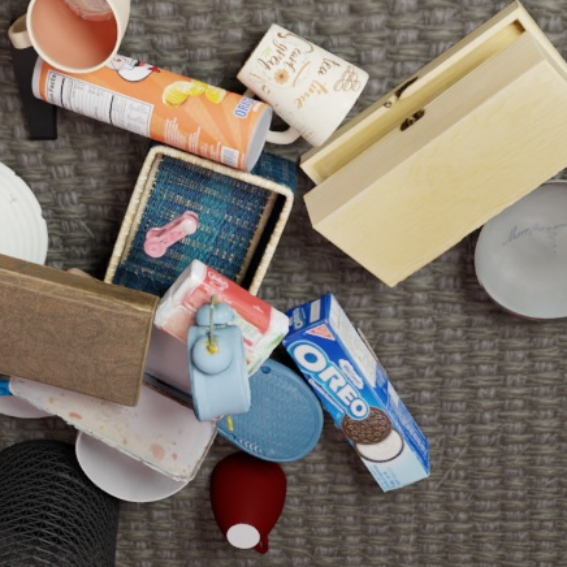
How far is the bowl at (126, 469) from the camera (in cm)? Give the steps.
Edge pixels: (75, 440), (181, 490)
Actual size across the view ≈ 12.8 cm
Size in the image = √((181 − 75)² + (490 − 440)²) = 117 px
Focal length ≈ 1190 px
Distance = focal length × actual size / size in the image = 1190 × 12.8 / 117 = 130.2 cm
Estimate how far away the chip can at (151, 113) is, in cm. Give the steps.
Edge pixels: (33, 64), (266, 141)
Actual size across the view ≈ 22.3 cm
Size in the image = √((266 − 33)² + (141 − 64)²) = 245 px
Distance = focal length × actual size / size in the image = 1190 × 22.3 / 245 = 108.3 cm
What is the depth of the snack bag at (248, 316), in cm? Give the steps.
Edge pixels: (169, 288), (270, 353)
Actual size across the view ≈ 11.6 cm
Size in the image = √((270 − 169)² + (353 − 288)²) = 120 px
Distance = focal length × actual size / size in the image = 1190 × 11.6 / 120 = 115.0 cm
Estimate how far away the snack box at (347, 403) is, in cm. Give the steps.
Edge pixels: (297, 306), (417, 482)
Actual size across the view ≈ 22.3 cm
Size in the image = √((417 − 297)² + (482 − 306)²) = 213 px
Distance = focal length × actual size / size in the image = 1190 × 22.3 / 213 = 124.6 cm
